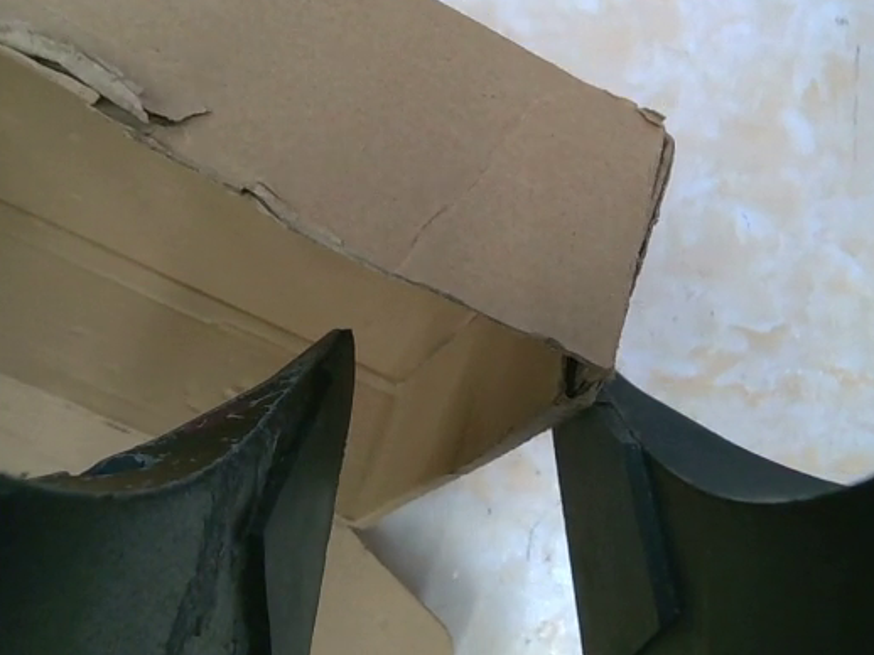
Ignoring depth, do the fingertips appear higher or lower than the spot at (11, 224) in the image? lower
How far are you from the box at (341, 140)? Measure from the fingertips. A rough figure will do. 6 cm
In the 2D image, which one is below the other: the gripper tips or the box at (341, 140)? the gripper tips
